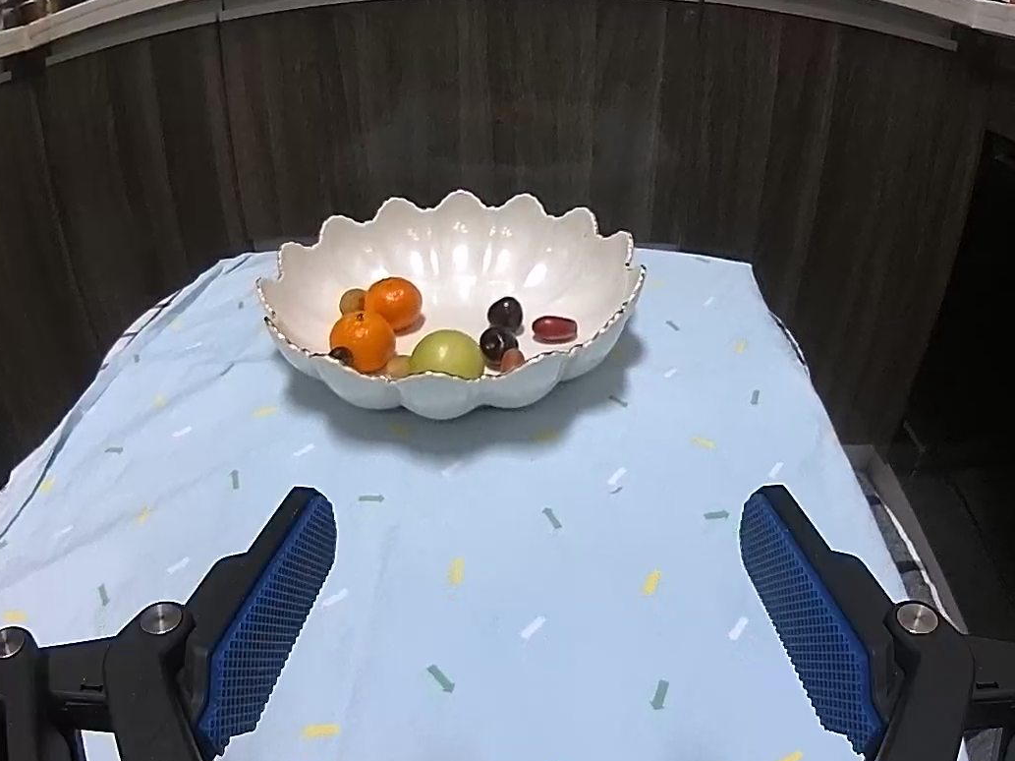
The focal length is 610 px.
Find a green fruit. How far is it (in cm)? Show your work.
Position in the image: (442, 349)
Edge pixels: (413, 349), (484, 357)
Size in the image = sqrt((484 - 413)^2 + (357 - 349)^2) = 71 px
Physical size: about 4.5 cm
Distance = focal length * physical size / size in the image = 610 * 4.5 / 71 = 38.7 cm
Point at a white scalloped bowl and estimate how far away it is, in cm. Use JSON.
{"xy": [465, 252], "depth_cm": 54.4}
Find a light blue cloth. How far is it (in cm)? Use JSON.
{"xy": [540, 554], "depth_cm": 29.7}
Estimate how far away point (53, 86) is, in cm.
64.7
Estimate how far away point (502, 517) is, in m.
0.319
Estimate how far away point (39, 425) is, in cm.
72.6
